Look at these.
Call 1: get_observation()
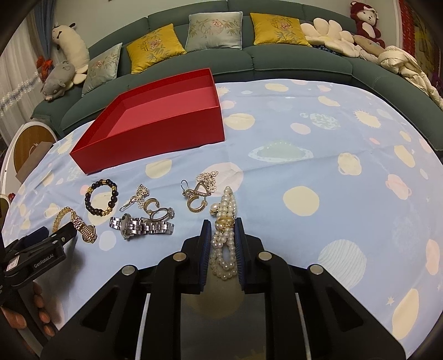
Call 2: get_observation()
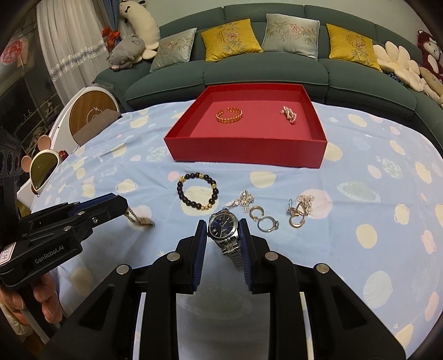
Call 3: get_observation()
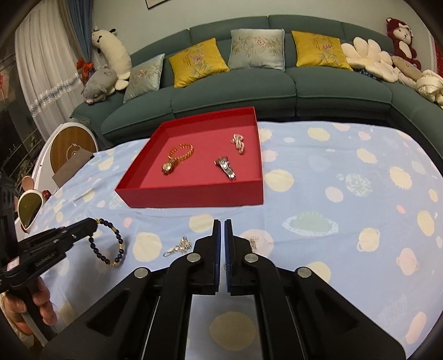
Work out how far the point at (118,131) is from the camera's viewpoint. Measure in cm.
105.1 cm
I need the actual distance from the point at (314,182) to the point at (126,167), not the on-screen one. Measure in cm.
42.8 cm
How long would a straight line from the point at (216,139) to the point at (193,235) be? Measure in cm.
23.5 cm
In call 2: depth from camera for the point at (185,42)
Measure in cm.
103.4 cm
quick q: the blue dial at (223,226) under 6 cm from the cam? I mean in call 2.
no
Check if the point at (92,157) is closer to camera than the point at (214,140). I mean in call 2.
no
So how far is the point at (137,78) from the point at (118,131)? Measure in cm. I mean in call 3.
52.1 cm
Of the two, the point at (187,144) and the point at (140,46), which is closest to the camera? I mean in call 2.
the point at (187,144)
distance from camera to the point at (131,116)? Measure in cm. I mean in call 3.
98.6 cm
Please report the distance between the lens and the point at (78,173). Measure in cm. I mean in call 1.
23.0 cm
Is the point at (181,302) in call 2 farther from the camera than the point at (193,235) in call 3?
no
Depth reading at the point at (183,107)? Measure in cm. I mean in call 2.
44.2 cm
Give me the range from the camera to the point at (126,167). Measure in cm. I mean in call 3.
40.2 cm
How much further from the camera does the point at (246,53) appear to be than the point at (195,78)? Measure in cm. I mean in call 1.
41.4 cm
